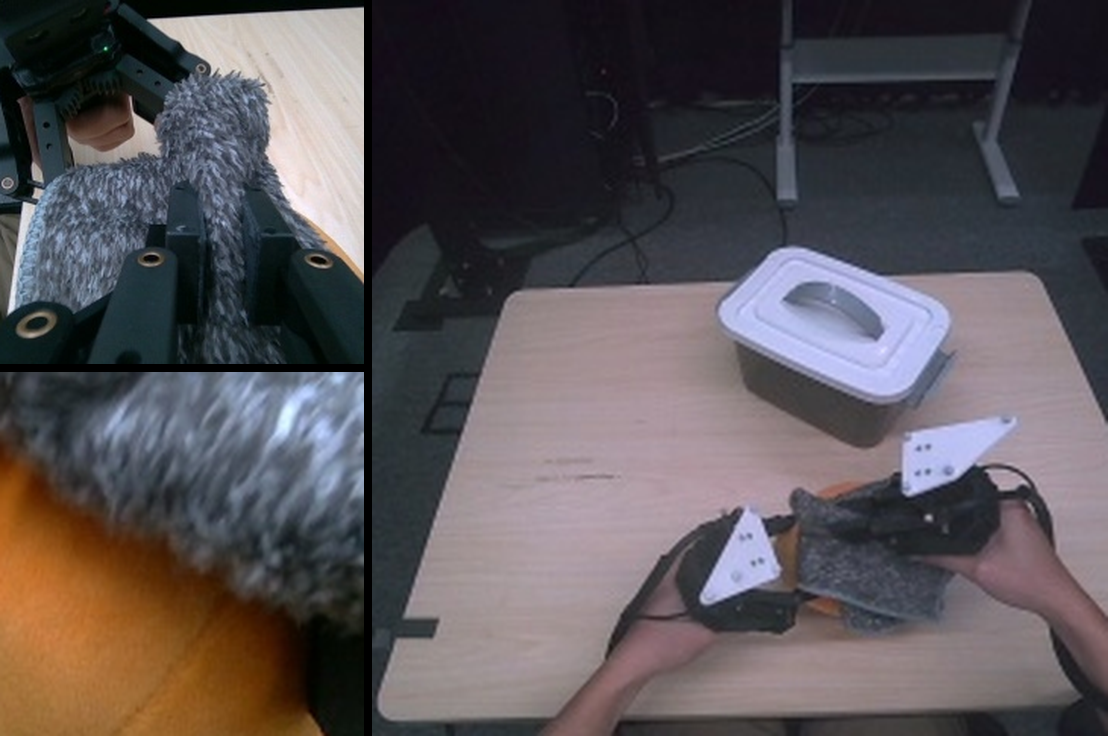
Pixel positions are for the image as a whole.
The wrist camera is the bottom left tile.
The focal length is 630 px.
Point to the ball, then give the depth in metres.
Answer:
[93, 676], 0.097 metres

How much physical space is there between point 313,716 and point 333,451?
4.5 centimetres

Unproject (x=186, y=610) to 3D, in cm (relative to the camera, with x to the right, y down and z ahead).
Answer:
(0.0, 0.7, 8.2)

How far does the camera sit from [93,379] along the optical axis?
64 millimetres

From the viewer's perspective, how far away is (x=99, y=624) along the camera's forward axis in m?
0.083

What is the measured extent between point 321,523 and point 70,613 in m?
0.034

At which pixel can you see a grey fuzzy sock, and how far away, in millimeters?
(264, 416), 68 millimeters

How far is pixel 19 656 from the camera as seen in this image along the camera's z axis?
0.092 metres

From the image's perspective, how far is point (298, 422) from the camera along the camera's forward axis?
0.069 meters

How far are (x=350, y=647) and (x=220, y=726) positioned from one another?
0.96 inches

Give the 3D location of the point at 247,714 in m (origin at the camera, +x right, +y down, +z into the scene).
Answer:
(0.008, 0.022, 0.089)

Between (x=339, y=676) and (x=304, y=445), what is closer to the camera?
(x=304, y=445)

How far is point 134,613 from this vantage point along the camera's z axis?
0.265ft

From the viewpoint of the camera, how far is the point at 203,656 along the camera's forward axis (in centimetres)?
9.1

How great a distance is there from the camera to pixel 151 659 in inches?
3.70

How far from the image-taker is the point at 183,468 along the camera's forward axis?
67 mm

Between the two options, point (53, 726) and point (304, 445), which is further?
point (53, 726)
